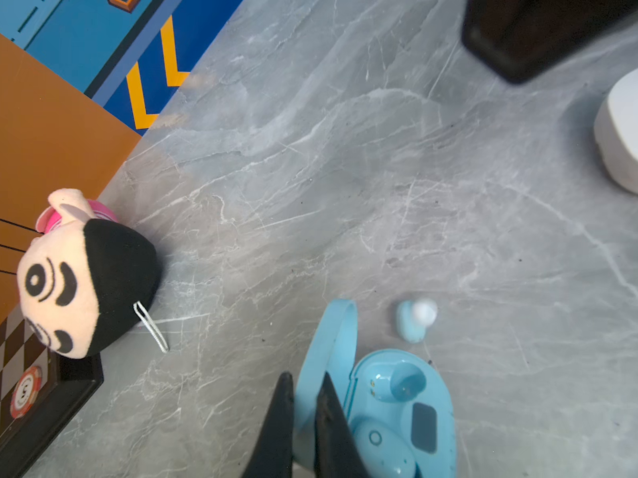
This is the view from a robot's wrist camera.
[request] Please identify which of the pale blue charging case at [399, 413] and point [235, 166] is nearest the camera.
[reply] The pale blue charging case at [399, 413].
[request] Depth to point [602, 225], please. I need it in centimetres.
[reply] 14.2cm.
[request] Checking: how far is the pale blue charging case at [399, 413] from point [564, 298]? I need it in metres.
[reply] 0.102m.
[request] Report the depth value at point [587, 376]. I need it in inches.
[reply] 5.0in.
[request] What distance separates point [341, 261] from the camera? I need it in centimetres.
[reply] 19.4cm.
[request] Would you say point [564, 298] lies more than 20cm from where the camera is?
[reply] Nope.
